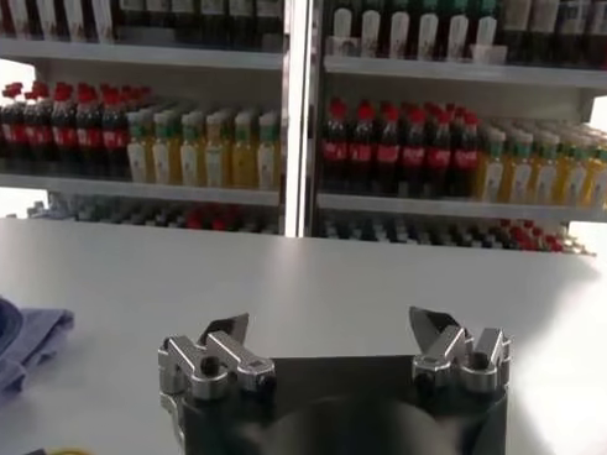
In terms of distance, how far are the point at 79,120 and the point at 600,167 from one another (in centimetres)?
142.2

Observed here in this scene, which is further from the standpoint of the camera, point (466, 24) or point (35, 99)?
point (35, 99)

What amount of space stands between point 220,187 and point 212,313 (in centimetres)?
79.6

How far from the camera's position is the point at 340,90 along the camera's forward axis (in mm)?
1364

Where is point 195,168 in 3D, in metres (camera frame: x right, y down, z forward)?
(-0.302, -0.165, 1.155)

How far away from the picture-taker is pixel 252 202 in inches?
45.41

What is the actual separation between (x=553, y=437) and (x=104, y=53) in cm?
121.9

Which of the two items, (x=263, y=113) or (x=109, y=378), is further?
(x=263, y=113)

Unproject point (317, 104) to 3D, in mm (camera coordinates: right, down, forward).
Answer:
(35, -306, 1009)

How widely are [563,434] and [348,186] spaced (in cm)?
90.8

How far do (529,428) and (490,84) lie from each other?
51.72 inches

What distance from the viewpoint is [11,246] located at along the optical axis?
53.8 centimetres

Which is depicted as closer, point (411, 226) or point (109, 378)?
point (109, 378)

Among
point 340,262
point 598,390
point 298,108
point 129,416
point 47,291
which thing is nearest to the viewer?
point 129,416

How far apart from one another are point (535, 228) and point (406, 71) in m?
0.661

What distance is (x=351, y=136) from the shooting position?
1.108 m

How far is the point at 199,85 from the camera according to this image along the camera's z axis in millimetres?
1400

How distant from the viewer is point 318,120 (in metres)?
1.030

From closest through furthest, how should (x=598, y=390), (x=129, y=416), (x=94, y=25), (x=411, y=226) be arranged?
(x=129, y=416)
(x=598, y=390)
(x=94, y=25)
(x=411, y=226)

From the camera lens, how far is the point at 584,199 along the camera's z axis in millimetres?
1089

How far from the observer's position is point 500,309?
43.5cm

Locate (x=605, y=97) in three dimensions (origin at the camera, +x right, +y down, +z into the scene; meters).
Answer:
(0.995, -0.430, 1.284)

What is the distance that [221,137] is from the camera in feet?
3.745
